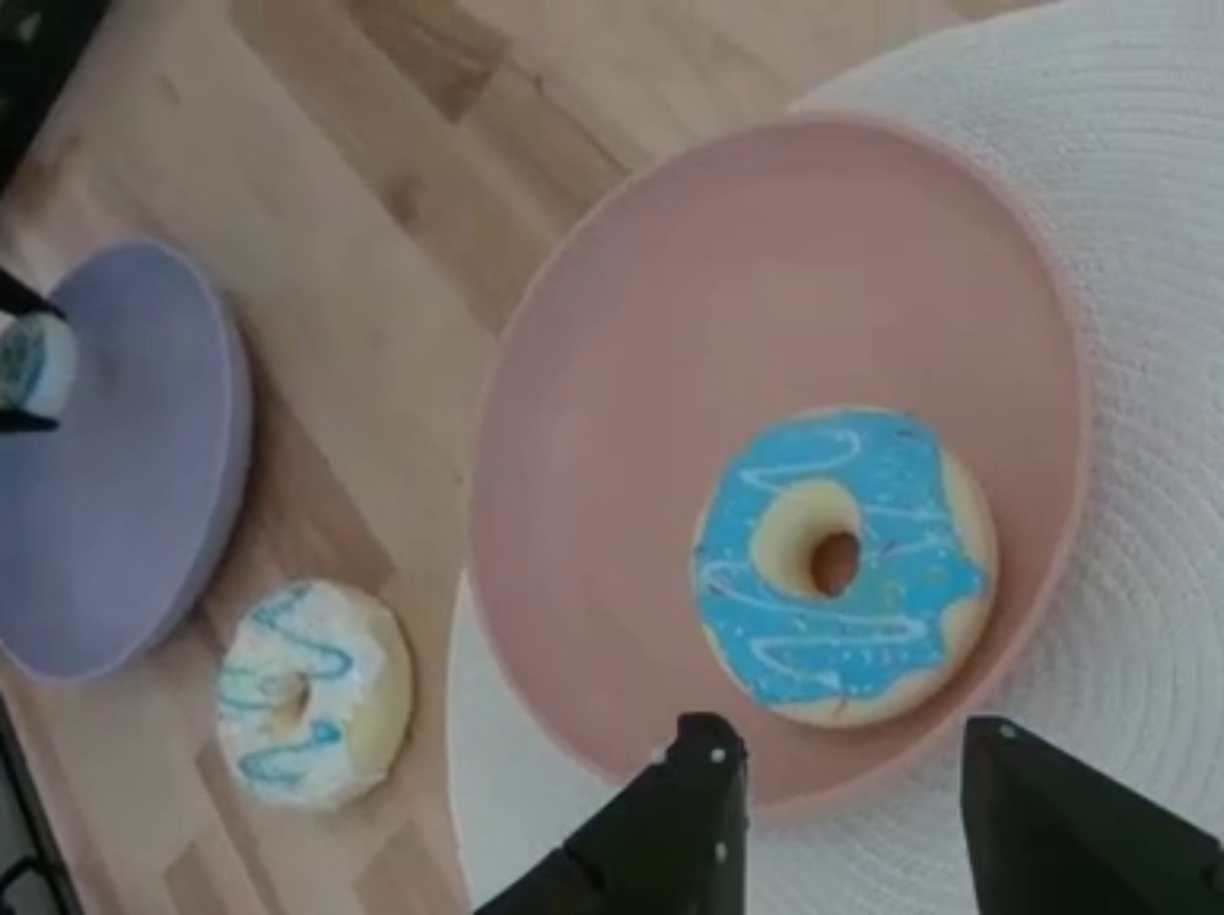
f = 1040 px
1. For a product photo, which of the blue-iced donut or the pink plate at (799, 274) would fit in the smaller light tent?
The blue-iced donut.
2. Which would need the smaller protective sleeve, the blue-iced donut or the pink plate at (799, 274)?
The blue-iced donut.
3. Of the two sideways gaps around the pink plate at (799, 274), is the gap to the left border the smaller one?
No.
